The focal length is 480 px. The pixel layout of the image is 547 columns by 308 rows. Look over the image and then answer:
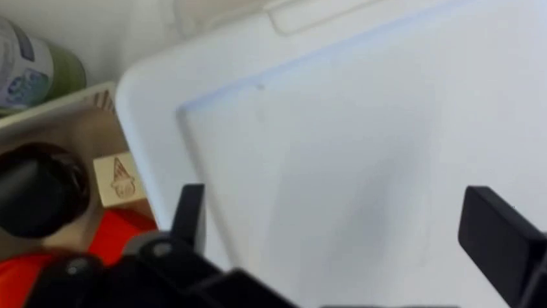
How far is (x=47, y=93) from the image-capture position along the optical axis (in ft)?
0.826

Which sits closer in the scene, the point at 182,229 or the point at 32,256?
the point at 182,229

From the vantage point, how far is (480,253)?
0.151 metres

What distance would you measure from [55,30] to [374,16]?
22.2cm

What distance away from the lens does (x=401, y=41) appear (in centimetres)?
19.6

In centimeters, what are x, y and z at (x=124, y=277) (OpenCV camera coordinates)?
(-3.5, 2.9, 11.1)

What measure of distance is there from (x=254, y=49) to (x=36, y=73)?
121 millimetres

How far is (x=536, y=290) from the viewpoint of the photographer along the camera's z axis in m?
0.097

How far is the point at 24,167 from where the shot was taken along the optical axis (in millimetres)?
255

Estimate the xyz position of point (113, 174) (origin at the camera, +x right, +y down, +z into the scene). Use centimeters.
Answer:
(-9.6, 1.2, 27.8)

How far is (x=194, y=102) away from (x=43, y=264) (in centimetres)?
15.6

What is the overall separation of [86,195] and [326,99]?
0.173 m

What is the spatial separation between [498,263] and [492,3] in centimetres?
11.3

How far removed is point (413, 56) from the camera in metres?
0.197

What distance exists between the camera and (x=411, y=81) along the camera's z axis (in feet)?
0.649

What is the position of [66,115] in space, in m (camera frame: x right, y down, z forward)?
(-0.122, -0.023, 0.272)

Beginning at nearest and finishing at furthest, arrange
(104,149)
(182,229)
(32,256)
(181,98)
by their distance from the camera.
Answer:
1. (182,229)
2. (181,98)
3. (32,256)
4. (104,149)

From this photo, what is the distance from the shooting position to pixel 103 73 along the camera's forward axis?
31.1cm

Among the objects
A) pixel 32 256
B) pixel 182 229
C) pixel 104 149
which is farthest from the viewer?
pixel 104 149

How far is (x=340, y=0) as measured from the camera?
0.189 m

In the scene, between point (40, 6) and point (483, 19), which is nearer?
point (483, 19)

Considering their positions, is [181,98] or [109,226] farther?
[109,226]

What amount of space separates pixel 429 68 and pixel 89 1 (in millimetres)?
227
